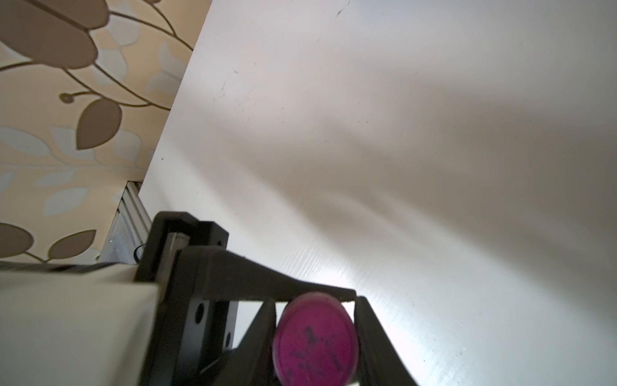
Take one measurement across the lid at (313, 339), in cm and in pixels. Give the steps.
True size ≈ 2.8 cm
Edge pixels: (273, 339), (357, 339)
Apparent size = 357 - 273 = 84 px
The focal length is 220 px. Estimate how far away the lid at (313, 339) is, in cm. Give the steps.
Distance = focal length · true size / apparent size = 220 · 2.8 / 84 = 7.3 cm
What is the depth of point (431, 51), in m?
0.19
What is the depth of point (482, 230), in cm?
15.8
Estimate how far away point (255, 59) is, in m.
0.31
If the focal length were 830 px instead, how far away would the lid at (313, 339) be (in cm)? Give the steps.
Distance = focal length · true size / apparent size = 830 · 2.8 / 84 = 27.7 cm
